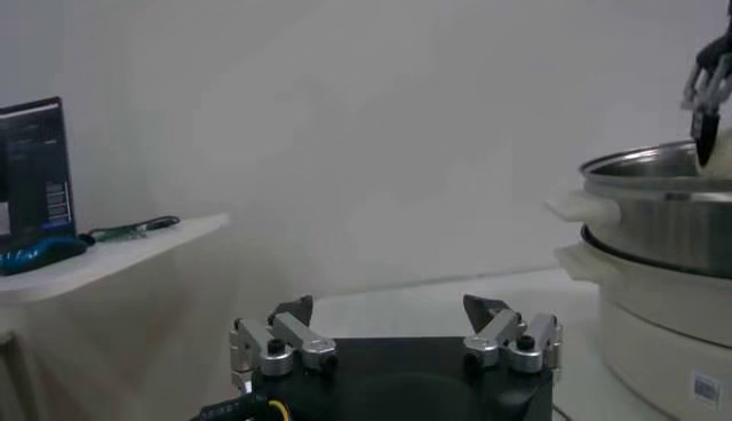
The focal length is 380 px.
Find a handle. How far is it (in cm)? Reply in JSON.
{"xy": [578, 206], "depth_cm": 35.4}
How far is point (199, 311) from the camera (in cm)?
85.1
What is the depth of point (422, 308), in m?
0.640
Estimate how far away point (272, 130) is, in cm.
73.6
